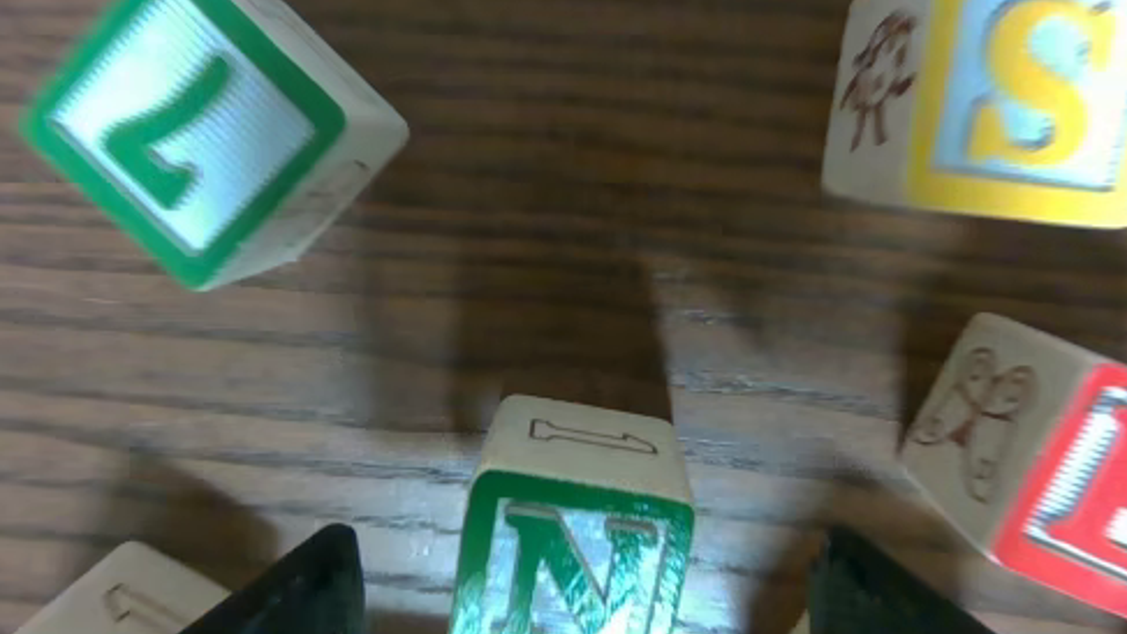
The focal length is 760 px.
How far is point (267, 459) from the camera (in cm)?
12.9
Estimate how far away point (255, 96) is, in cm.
8.8
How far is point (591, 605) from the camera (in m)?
0.099
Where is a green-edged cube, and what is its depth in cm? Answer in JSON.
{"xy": [577, 535], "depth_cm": 9.7}
